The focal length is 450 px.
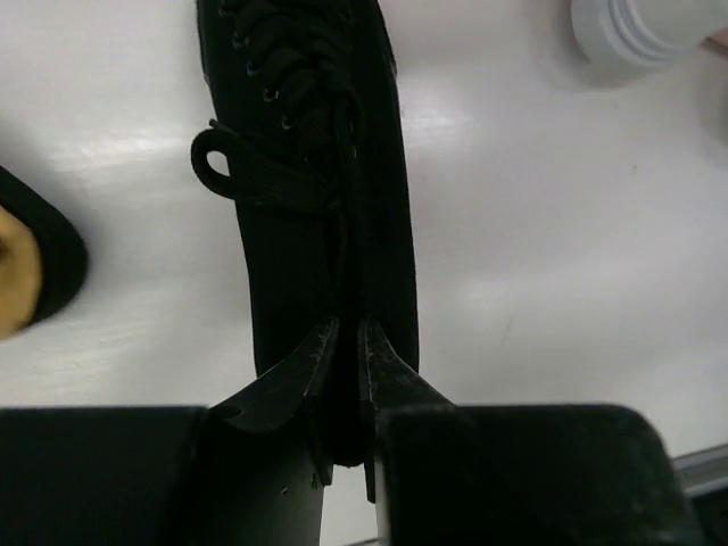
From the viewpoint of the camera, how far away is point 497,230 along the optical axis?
0.283 m

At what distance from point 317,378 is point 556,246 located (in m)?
0.246

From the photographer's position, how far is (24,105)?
21.2 cm

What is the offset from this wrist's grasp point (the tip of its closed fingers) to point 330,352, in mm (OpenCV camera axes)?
(-4, 3, -33)

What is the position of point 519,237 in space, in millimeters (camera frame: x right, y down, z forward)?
(98, -27, 288)

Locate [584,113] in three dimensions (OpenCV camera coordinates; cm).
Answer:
(13.6, -10.5, 27.8)

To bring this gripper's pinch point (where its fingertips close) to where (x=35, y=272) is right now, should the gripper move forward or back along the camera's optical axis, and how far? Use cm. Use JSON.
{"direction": "forward", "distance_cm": 4.2}

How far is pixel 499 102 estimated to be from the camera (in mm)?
264

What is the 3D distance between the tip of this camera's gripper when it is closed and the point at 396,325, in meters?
0.019

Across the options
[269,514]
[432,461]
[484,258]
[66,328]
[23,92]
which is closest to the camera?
[432,461]

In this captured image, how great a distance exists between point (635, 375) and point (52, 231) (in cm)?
38.9

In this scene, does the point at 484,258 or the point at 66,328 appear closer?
the point at 66,328

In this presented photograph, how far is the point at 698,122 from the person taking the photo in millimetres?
298

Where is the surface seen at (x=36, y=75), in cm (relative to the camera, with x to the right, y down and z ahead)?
(-15.8, -9.7, 21.0)

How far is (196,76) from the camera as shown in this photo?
225 millimetres

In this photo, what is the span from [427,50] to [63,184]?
0.674ft

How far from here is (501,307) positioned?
0.297 meters

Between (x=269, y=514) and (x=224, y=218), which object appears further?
(x=224, y=218)

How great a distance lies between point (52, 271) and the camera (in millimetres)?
207

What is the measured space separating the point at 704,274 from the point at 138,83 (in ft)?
1.295

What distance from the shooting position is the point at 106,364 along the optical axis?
0.248 m

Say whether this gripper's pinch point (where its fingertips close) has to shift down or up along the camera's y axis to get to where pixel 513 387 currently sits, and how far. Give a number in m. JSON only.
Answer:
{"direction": "down", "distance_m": 0.060}

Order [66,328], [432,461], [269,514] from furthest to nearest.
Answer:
[66,328]
[269,514]
[432,461]

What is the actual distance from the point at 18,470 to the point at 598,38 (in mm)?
276

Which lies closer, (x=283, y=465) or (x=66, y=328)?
(x=283, y=465)

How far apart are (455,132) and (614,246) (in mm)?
142

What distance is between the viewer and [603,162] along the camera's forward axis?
28.8 centimetres
